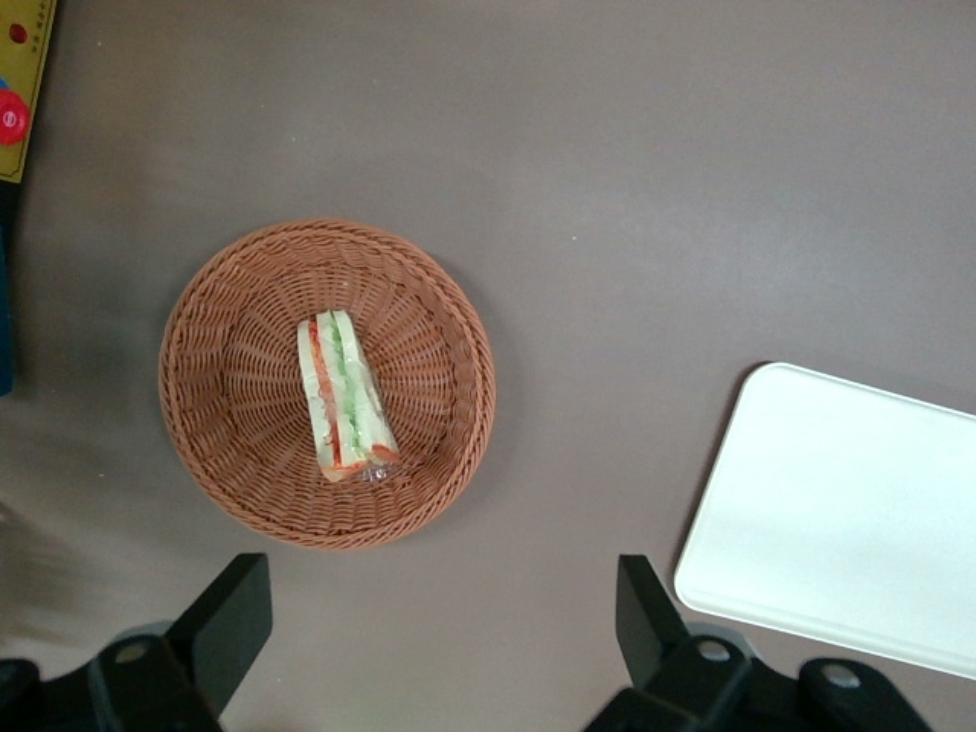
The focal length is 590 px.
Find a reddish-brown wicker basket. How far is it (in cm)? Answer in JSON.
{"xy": [444, 305], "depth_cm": 50.3}
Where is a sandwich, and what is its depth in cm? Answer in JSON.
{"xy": [346, 400], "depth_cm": 47.5}
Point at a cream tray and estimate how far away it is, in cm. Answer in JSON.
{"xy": [854, 520], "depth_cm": 59.3}
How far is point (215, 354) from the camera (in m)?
0.542
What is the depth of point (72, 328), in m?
0.557
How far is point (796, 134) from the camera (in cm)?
52.9
